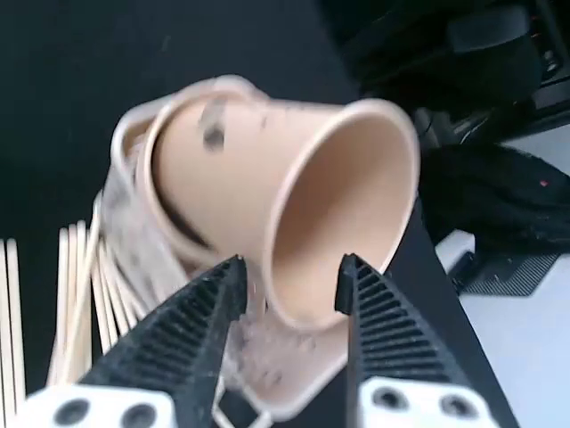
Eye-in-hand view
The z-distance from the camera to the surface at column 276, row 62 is 0.402 metres.
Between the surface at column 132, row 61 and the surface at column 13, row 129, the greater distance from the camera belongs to the surface at column 132, row 61.
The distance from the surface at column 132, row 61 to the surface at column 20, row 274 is 0.185 metres.
